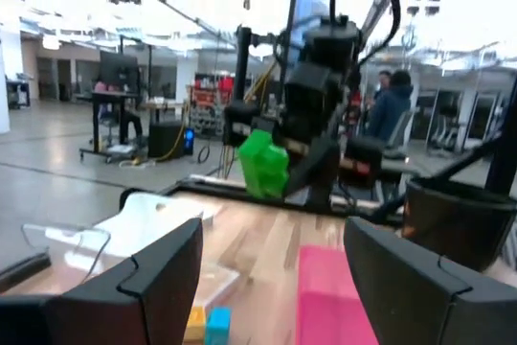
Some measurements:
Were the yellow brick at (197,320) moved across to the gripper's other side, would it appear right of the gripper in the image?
Yes
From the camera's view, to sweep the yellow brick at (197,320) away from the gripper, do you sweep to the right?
No
